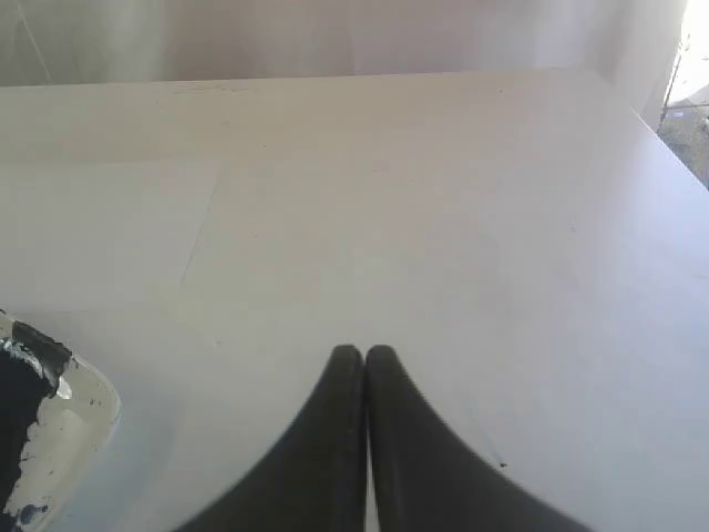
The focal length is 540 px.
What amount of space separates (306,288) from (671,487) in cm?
23.4

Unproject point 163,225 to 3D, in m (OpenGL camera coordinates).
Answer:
(-0.155, 0.013, -0.447)

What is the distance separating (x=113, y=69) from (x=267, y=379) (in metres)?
0.642

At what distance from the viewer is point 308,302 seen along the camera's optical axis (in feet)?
1.206

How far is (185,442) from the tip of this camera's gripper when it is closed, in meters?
0.197

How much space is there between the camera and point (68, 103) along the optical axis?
0.669 meters

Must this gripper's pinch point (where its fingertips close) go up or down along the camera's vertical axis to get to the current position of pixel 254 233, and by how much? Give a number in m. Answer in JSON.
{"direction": "up", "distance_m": 0.040}

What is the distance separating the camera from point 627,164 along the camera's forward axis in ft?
1.687

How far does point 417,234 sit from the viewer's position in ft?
1.410

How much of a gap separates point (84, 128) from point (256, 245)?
0.317 m

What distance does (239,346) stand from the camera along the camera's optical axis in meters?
0.336

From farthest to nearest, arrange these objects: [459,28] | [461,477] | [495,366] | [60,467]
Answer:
[459,28]
[495,366]
[60,467]
[461,477]

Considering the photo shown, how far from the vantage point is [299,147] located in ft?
1.841

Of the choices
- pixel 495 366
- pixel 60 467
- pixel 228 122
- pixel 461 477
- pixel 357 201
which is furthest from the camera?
pixel 228 122

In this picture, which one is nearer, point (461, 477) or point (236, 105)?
point (461, 477)

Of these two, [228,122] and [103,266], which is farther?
[228,122]

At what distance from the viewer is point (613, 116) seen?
0.605 metres

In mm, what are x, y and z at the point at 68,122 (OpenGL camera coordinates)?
(-322, 134, -621)

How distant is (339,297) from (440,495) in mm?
307

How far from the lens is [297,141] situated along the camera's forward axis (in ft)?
1.881

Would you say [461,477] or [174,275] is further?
[174,275]

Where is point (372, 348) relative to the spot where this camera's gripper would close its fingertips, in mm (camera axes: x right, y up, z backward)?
(10, -31, -211)

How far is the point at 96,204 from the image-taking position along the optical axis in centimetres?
47.7

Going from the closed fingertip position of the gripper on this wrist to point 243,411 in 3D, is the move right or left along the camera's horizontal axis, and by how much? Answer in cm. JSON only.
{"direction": "left", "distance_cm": 6.1}

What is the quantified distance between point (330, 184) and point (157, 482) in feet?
0.973

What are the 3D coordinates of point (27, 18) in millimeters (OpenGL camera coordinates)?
(-449, 307, -757)

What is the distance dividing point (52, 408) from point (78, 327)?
2.78 inches
